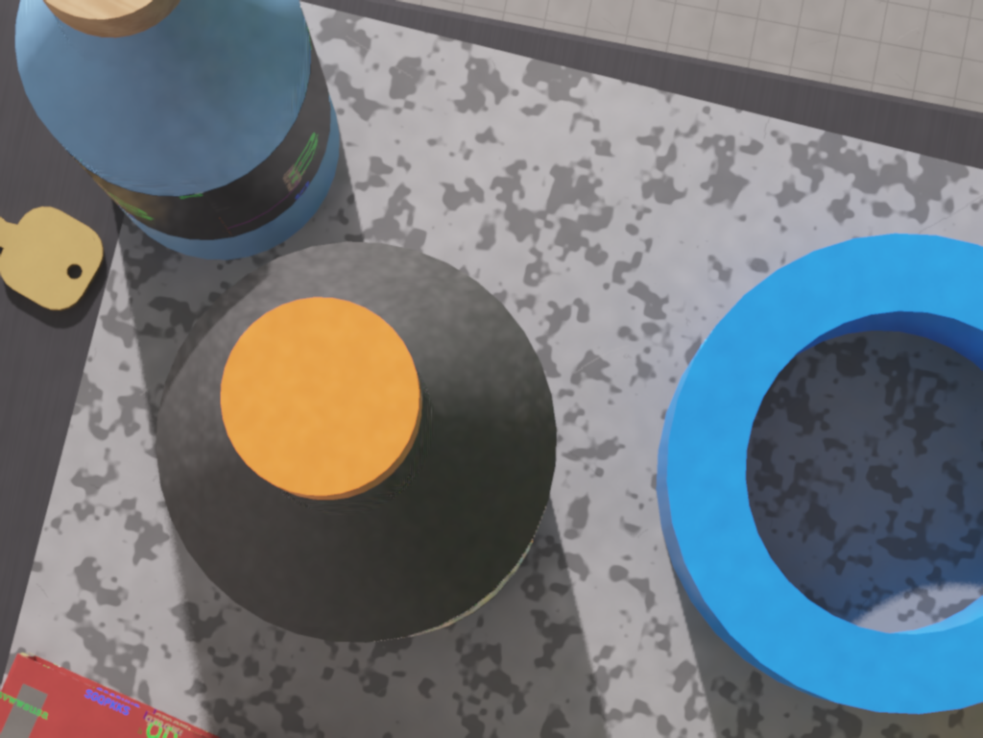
* **closer to viewer the key at (49,257) vs the bottle at (357,443):** the bottle
* **closer to viewer the spot at pixel (537,360) vs the spot at pixel (275,633):** the spot at pixel (537,360)
* **real distance the bottle at (357,443) to the key at (49,257):** 319 millimetres
* **the spot at pixel (249,226) depth estimate:** 709 millimetres
